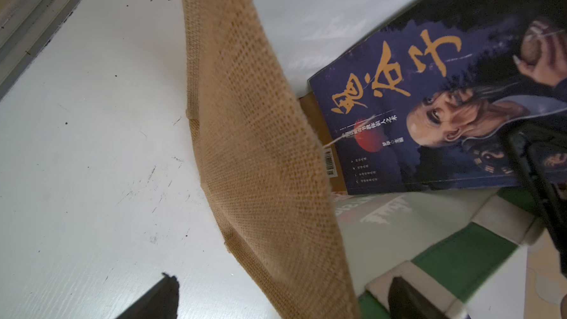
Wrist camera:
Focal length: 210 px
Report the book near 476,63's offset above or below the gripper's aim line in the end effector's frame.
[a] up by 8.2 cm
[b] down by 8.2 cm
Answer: a
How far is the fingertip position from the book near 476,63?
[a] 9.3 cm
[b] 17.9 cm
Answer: b
